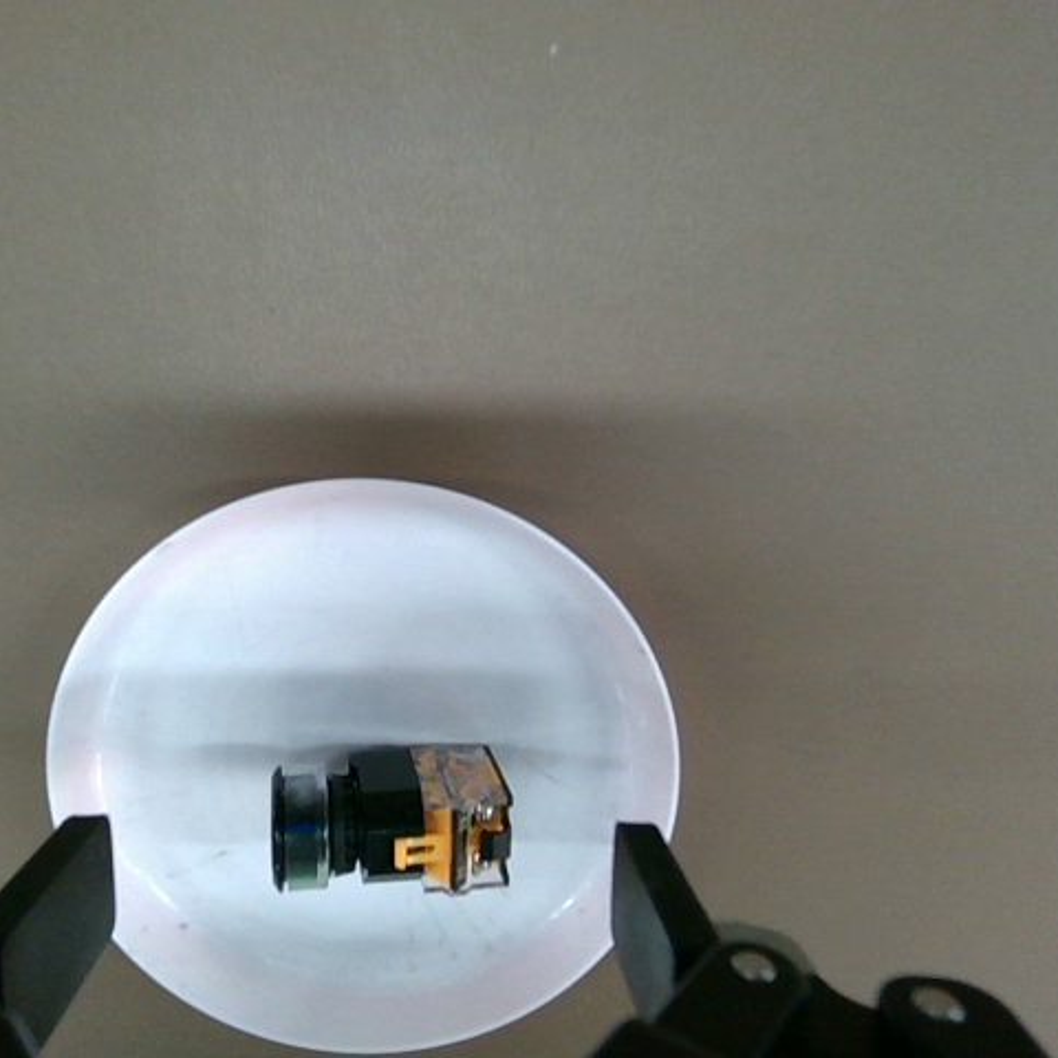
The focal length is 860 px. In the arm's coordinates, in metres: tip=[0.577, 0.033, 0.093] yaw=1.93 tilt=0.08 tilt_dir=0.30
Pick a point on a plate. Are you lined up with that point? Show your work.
Plate: pixel (320, 618)
Spot straight below the gripper: (388, 665)
Offset right in the picture ≈ -0.020 m
Offset up in the picture ≈ 0.015 m
Picture right, in the arm's axes = (cos(yaw), sin(yaw)) = (cos(1.93), sin(1.93)) = (-0.352, 0.936)
Picture up, in the arm's axes = (-sin(yaw), cos(yaw)) = (-0.936, -0.352)
Move = offset right × picture right + offset up × picture up = -0.020 × (-0.352, 0.936) + 0.015 × (-0.936, -0.352) = (-0.007, -0.024) m
Goal = tip + move = (0.577, 0.033) + (-0.007, -0.024) = (0.570, 0.009) m
Distance to move = √((-0.007)² + (-0.024)²) = 0.025 m
Lined up (within 0.02 m)? 0.025 ≥ 0.02, so no
